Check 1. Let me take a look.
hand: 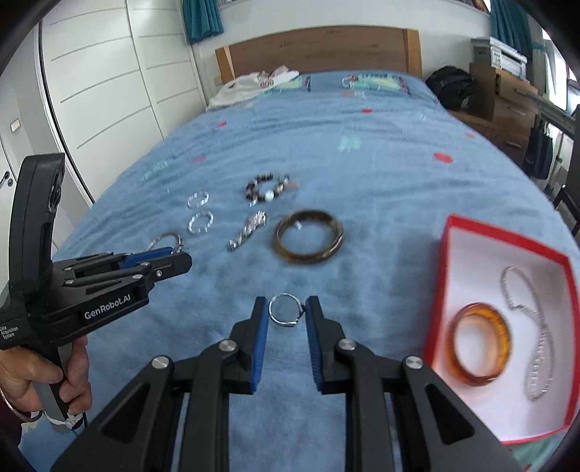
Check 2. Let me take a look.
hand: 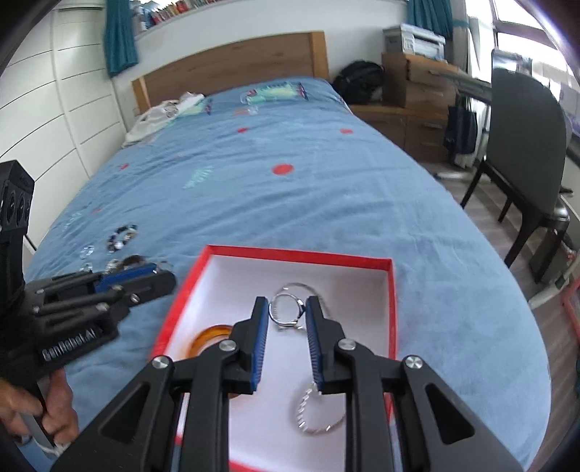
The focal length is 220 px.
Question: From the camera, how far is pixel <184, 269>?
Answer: 27.1cm

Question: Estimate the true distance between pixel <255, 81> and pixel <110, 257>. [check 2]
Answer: 156.9cm

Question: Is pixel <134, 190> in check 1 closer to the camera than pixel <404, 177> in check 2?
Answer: nope

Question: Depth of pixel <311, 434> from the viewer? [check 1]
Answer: 11.3cm

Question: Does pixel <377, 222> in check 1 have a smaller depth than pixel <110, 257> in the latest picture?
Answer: yep

